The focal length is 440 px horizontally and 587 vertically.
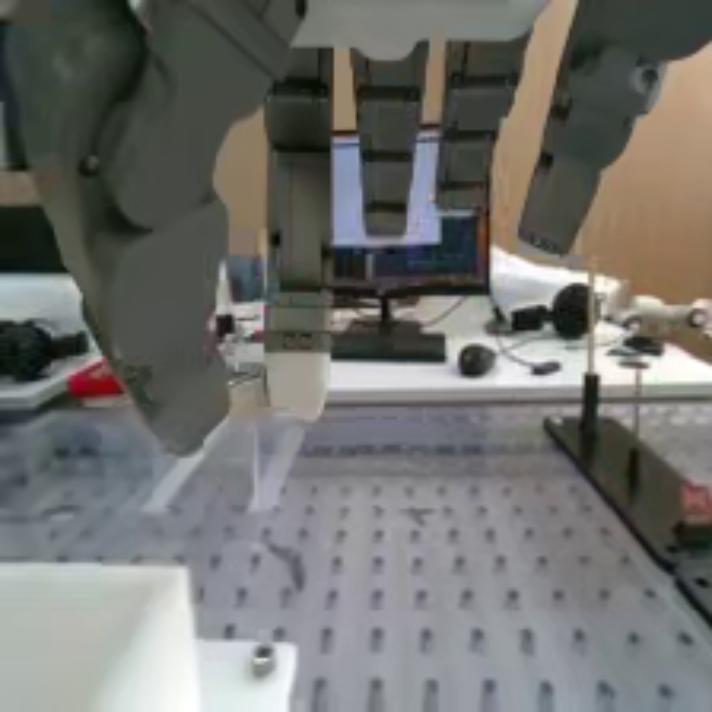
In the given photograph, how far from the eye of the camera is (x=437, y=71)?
262.7cm

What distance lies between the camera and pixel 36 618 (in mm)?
140

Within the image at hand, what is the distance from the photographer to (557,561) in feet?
0.843

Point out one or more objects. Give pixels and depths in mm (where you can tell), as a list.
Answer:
- larger nut (246, 379)
- white container (96, 643): 129 mm

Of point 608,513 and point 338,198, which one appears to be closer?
point 608,513

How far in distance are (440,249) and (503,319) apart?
0.239 metres

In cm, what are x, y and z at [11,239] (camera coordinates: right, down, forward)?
(-93.8, -23.2, 115.9)

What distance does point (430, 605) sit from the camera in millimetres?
229

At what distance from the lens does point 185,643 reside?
0.505 feet

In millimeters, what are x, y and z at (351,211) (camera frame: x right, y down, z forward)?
(-24, -277, 1122)

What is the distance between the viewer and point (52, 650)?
5.03 inches

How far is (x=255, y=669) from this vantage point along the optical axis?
7.28 inches

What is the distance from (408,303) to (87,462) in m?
1.095

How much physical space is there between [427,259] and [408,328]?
0.140 m

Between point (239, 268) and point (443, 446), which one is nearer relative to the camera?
point (443, 446)

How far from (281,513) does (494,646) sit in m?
0.159

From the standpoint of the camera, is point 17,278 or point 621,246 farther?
point 621,246

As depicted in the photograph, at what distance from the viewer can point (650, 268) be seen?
8.549ft
